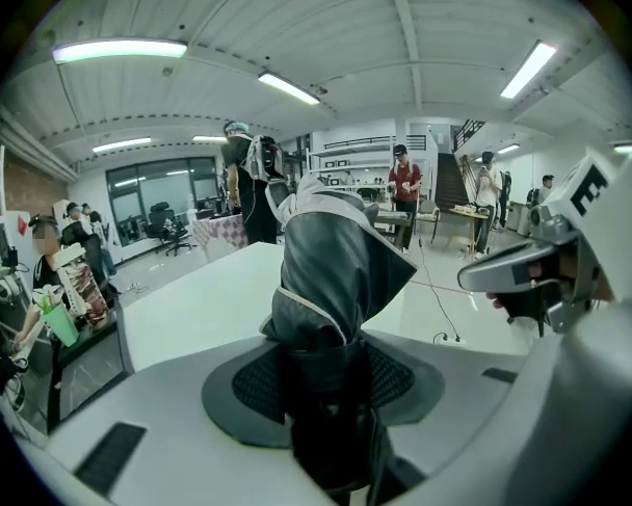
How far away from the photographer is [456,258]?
6.487ft

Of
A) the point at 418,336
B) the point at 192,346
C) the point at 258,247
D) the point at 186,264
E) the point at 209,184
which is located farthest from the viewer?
the point at 209,184

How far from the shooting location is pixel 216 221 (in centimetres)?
131.9

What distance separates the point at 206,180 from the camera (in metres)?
4.06

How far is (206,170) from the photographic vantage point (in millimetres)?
3972

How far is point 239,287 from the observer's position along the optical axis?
367mm

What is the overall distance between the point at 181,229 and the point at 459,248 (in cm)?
571.8

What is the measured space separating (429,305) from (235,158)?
2.17 meters

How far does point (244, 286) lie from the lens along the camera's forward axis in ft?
1.22

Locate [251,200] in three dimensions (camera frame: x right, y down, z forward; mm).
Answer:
(-576, -471, 1297)

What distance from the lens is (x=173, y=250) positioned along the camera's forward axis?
9.781ft

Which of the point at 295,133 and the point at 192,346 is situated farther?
the point at 295,133

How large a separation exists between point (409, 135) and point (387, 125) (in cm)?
135.8

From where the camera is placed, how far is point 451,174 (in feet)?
14.10

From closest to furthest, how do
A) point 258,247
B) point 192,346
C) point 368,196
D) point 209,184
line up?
point 192,346, point 258,247, point 368,196, point 209,184

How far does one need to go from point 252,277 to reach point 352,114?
4.52 metres

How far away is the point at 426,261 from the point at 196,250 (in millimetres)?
4271

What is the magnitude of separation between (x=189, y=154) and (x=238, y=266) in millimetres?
5239

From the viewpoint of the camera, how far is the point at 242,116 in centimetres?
277.9

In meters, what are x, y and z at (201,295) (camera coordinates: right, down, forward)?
(-0.285, 0.105, 0.332)

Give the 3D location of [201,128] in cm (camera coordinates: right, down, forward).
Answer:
(-261.1, -282.9, 252.6)

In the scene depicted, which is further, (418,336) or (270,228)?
(270,228)
